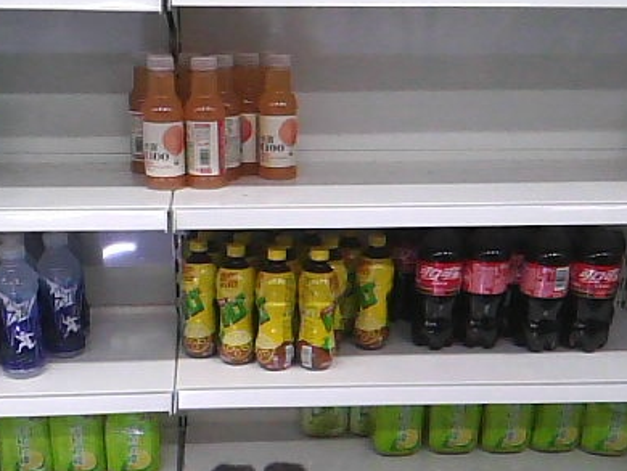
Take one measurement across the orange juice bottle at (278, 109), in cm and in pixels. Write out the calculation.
True size ~ 19.5 cm
Edge pixels: (278, 55), (278, 179)
Size in pixels = 179 - 55 = 124 px
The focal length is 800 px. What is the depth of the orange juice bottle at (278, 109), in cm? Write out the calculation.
Depth = focal length * true size / size in pixels = 800 * 19.5 / 124 = 125.8 cm
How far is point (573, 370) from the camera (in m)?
1.35
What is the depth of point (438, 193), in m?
1.25
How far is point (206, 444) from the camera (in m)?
1.59
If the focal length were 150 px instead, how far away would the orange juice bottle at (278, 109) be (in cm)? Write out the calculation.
Depth = focal length * true size / size in pixels = 150 * 19.5 / 124 = 23.6 cm
